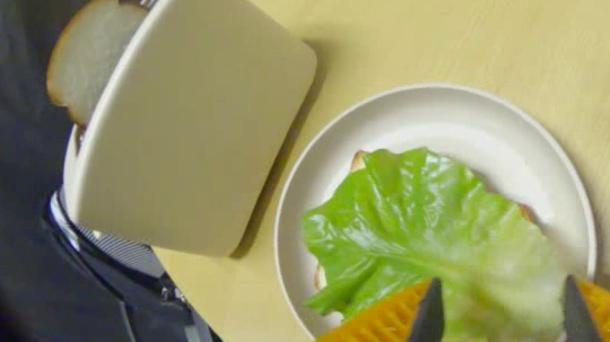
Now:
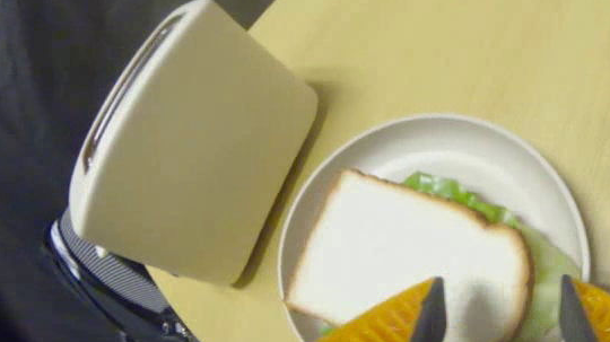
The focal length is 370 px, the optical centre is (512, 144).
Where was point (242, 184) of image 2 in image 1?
[237, 153]
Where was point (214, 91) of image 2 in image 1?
[206, 59]
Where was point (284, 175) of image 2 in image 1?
[281, 141]
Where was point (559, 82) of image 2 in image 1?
[576, 53]
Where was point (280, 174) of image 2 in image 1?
[277, 140]
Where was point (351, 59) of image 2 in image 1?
[354, 17]
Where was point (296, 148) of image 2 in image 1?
[294, 113]
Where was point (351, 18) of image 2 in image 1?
out of view
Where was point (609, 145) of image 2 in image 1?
out of view
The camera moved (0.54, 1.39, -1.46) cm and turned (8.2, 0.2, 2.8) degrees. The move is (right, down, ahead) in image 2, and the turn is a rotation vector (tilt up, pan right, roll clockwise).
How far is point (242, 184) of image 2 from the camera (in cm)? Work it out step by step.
Match in image 1: (237, 153)
Lens distortion: too large to triangulate
Depth ≈ 23.4 cm
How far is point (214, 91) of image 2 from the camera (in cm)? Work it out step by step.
Match in image 1: (206, 59)
Lens distortion: too large to triangulate
Depth ≈ 19.6 cm
